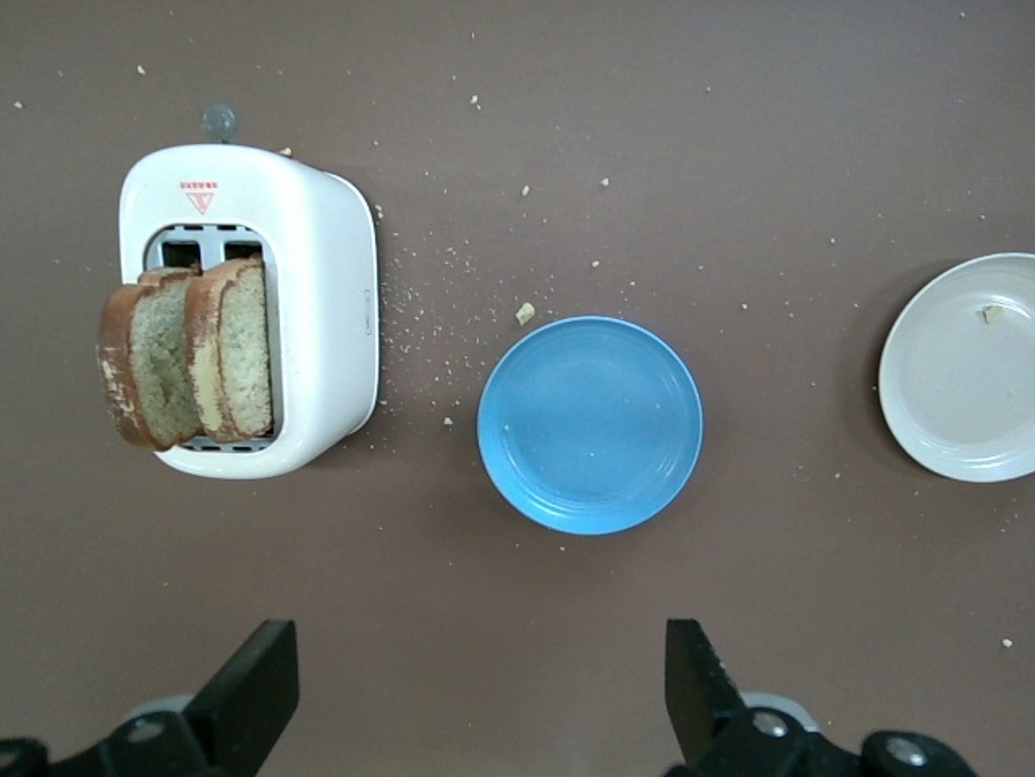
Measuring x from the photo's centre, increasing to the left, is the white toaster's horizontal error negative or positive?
positive
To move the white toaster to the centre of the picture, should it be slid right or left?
right
